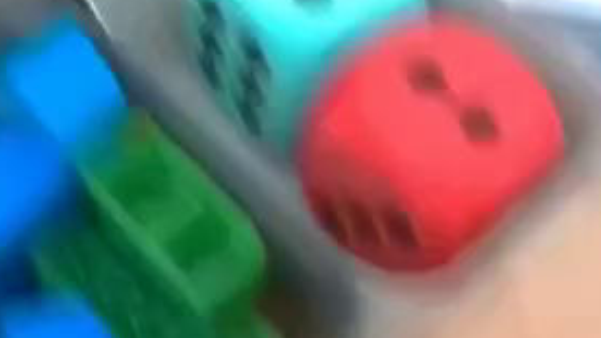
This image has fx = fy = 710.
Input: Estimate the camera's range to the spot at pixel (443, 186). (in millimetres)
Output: 249 mm
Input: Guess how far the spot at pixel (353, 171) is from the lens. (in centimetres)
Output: 26.5 cm
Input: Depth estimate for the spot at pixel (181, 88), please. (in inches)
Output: 13.7 in
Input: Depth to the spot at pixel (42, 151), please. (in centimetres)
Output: 24.8 cm
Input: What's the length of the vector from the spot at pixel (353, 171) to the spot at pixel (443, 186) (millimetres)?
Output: 34 mm
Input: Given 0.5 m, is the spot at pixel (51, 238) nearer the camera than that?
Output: yes
